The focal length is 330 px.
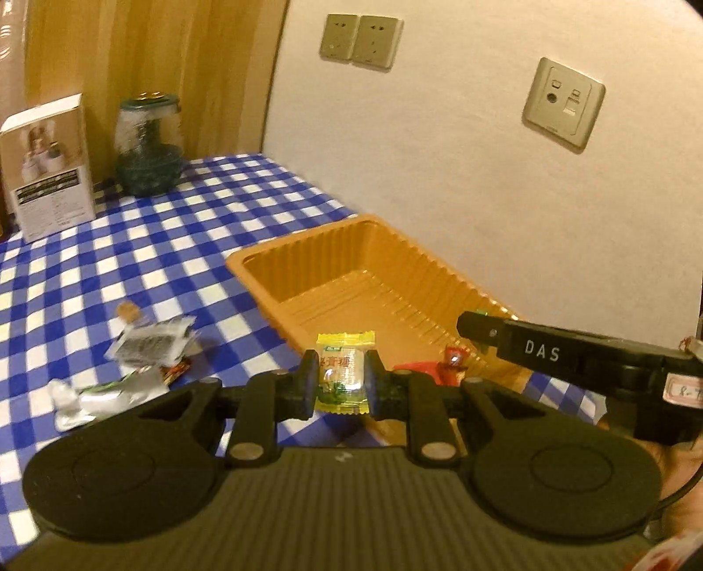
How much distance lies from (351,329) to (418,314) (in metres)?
0.094

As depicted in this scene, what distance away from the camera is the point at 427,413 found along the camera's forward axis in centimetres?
7.5

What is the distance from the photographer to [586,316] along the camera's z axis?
326mm

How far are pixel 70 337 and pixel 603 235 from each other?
1.960 feet

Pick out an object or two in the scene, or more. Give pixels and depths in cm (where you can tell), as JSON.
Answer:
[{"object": "yellow-green wrapped candy", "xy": [343, 374], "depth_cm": 14.1}, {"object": "silver packet", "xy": [154, 343], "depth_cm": 23.8}, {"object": "white box", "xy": [48, 167]}, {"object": "dark glass jar", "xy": [150, 145]}, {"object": "orange tray", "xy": [352, 268], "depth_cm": 42.9}]

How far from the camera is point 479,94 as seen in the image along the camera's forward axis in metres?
0.347

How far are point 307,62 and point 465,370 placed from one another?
0.594m

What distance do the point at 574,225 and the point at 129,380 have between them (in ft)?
1.579

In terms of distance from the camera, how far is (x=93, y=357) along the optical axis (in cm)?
24.3

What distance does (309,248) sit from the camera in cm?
36.4

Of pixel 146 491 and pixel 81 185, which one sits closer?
pixel 146 491

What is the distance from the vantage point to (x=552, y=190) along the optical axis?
322 millimetres

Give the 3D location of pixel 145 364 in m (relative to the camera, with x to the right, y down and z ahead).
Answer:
(-0.163, 0.072, 0.230)

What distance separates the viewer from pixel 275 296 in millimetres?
351

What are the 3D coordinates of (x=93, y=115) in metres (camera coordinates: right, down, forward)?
(-0.439, -0.286, 0.401)

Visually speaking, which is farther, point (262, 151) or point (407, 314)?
point (262, 151)

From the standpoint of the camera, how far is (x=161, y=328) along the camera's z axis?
0.817 feet

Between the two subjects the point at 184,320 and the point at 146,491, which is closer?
the point at 146,491
